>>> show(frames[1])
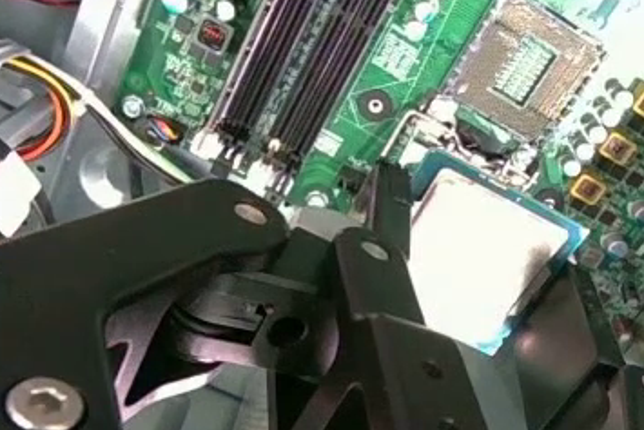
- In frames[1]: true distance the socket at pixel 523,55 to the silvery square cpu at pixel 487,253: 5 inches
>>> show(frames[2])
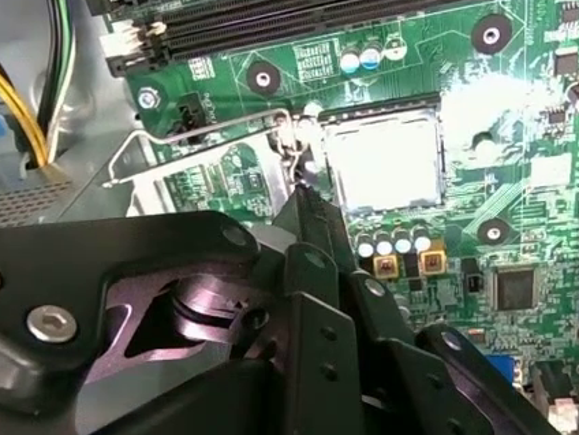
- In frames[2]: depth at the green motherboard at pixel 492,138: 7 inches
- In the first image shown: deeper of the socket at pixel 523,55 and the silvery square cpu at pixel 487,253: The socket
